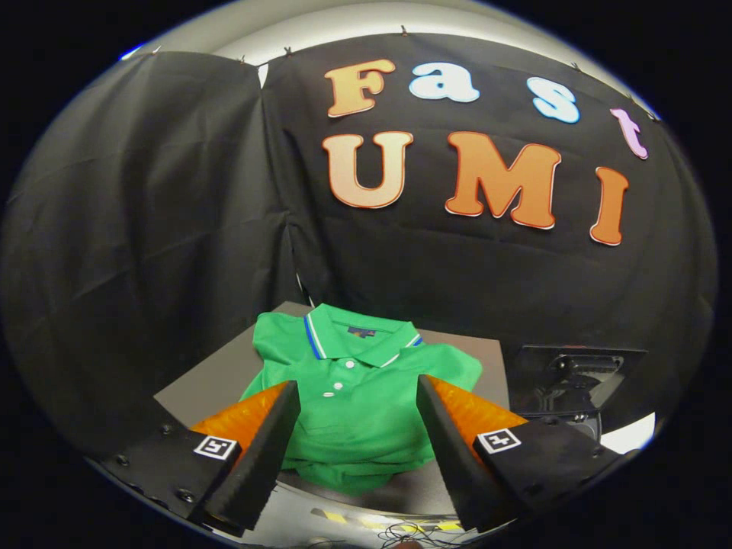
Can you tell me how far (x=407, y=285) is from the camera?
0.977m

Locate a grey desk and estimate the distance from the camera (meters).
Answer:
[205,380], 0.236 meters

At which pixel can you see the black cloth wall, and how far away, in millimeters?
(152, 229), 526 millimeters

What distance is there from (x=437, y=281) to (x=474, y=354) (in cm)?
60.8

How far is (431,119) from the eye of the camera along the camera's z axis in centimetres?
66.4

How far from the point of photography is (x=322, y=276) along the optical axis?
116.2 centimetres

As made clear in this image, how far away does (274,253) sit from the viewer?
3.350ft

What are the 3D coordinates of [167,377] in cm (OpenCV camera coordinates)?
(-69.2, 40.3, 59.1)

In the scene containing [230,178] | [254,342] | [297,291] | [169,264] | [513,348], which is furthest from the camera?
[297,291]

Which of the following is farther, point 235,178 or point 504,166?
point 235,178

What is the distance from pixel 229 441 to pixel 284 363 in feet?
0.723

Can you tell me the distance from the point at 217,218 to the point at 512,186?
3.266 ft

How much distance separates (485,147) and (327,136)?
58.5 cm

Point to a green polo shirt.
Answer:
(357, 396)

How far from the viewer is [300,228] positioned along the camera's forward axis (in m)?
1.059

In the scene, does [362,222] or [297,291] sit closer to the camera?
[362,222]

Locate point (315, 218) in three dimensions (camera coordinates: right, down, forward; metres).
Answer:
(-0.216, -0.278, 1.035)

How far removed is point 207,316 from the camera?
29.90 inches

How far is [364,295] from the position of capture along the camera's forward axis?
109.6cm

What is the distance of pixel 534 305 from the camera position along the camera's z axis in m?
0.770
